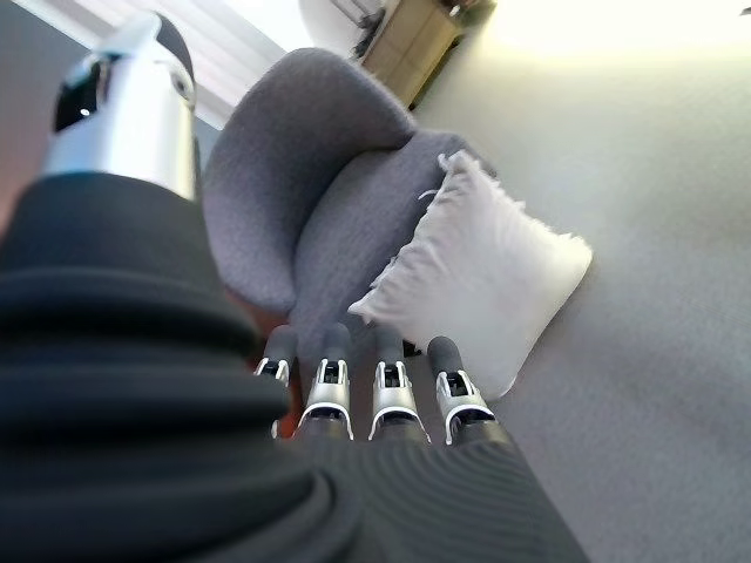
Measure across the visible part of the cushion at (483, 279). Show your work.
Actual span ≈ 32.6 cm
Opposite edges: (415, 236), (548, 321)
Apparent span = sqrt((548 - 415)^2 + (321 - 236)^2) = 158 px
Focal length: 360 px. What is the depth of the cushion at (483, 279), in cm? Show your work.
Distance from the camera = focal length * actual span / apparent span = 360 * 32.6 / 158 = 74.3 cm
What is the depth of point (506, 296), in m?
0.732
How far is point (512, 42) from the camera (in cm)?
154.3
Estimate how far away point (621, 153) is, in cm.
90.4
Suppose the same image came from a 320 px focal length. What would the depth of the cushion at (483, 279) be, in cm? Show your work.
Distance from the camera = focal length * actual span / apparent span = 320 * 32.6 / 158 = 66.0 cm
